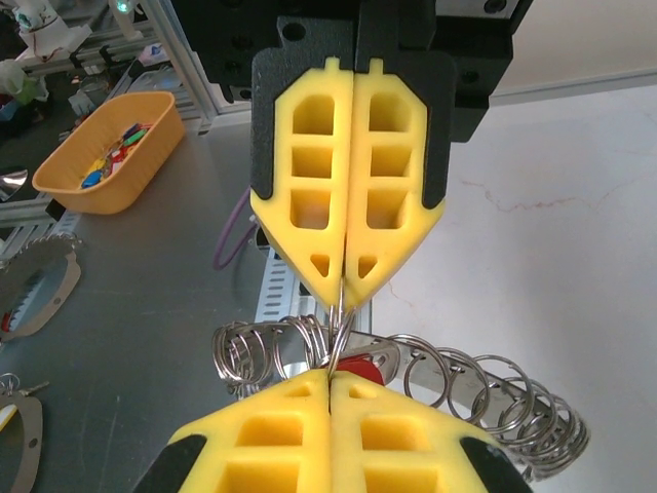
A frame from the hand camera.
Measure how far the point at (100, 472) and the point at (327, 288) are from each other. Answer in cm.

Approximately 40.7 cm

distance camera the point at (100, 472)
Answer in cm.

Approximately 38.0 cm

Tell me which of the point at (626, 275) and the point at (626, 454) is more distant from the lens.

The point at (626, 275)

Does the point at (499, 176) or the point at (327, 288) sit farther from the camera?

The point at (499, 176)

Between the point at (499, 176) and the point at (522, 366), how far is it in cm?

Approximately 24.5 cm

